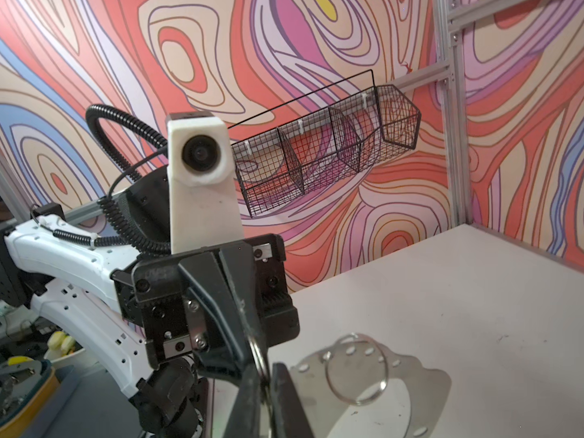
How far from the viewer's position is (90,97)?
1.777 feet

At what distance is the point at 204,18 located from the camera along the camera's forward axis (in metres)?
0.552

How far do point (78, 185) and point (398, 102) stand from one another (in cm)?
76.4

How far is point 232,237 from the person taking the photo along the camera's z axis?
0.180 metres

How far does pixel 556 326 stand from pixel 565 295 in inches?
3.04

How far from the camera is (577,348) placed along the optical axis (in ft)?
1.430

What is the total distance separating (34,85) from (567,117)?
1016 millimetres

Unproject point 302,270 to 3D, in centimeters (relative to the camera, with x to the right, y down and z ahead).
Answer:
(2.3, 13.7, 77.8)

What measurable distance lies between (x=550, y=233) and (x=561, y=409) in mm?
366

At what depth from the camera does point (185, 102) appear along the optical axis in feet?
1.925

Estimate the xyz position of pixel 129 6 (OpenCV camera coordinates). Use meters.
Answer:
(-0.325, -0.398, 0.517)

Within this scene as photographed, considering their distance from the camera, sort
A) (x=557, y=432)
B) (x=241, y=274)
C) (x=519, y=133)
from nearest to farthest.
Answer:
(x=241, y=274) < (x=557, y=432) < (x=519, y=133)

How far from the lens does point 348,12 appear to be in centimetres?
61.7

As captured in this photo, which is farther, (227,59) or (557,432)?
(227,59)

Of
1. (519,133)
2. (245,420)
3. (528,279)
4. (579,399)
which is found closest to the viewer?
(245,420)

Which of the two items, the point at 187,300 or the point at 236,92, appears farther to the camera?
the point at 236,92

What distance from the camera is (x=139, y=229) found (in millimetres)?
211

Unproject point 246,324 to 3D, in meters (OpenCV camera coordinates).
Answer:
(-0.019, 0.040, 0.108)

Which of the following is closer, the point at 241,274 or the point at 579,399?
the point at 241,274

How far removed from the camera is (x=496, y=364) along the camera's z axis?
44.1 cm

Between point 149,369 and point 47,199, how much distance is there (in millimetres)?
482

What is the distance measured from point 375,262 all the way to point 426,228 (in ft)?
0.661

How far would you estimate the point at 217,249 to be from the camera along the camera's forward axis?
0.162 metres
